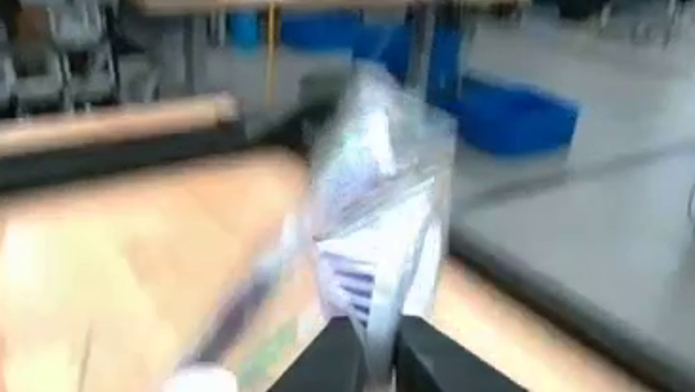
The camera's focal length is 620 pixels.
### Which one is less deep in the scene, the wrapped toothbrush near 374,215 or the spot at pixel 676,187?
The wrapped toothbrush near 374,215 is the nearer one.

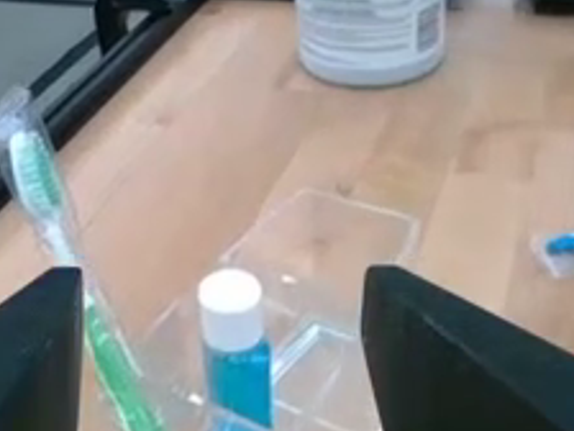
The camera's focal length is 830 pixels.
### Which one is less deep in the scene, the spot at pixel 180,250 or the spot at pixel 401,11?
The spot at pixel 180,250 is the nearer one.

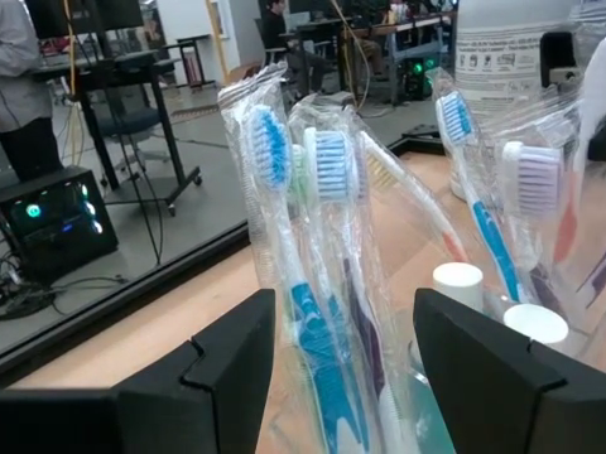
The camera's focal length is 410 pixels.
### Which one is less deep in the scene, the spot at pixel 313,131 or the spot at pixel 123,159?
The spot at pixel 313,131 is the nearer one.

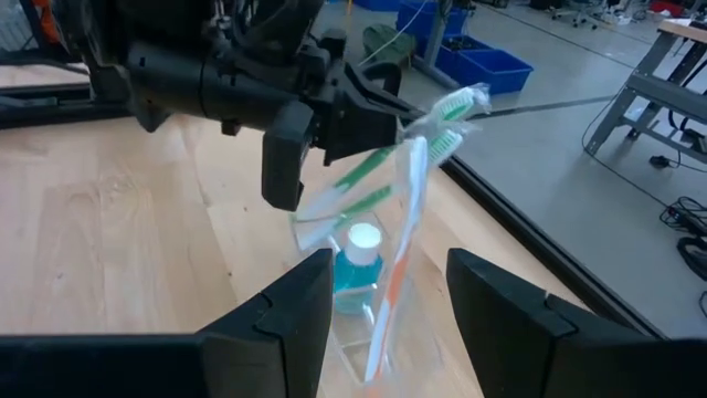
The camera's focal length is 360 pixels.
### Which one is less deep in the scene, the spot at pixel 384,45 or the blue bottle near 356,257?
The blue bottle near 356,257 is the nearer one.

